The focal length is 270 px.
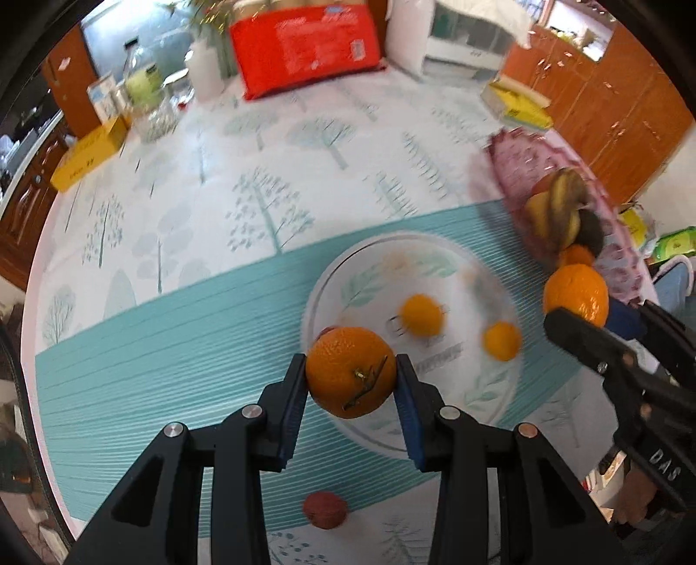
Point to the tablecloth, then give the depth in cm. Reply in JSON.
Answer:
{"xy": [174, 339], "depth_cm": 20.0}

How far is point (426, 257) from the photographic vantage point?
0.245 meters

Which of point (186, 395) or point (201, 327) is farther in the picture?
point (201, 327)

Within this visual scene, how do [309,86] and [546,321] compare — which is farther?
[309,86]

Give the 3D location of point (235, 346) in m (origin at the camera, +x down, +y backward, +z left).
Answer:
(0.042, -0.203, 0.091)

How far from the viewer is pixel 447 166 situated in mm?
300

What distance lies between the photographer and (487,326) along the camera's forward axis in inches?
8.75

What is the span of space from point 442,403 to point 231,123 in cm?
43.5

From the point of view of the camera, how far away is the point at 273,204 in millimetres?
258

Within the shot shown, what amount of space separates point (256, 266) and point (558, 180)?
29.2cm

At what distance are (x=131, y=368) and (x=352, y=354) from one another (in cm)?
22.7

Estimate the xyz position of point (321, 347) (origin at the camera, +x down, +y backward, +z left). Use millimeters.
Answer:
(21, -106, 10)

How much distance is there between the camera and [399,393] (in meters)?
0.101

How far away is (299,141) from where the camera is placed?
11.85 inches

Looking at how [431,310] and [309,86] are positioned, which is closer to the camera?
[431,310]

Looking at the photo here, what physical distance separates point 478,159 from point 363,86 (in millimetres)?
253

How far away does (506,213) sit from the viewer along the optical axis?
0.279 m

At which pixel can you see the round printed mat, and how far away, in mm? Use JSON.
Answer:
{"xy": [487, 391], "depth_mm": 200}

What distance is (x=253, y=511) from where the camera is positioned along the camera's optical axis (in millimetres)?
42
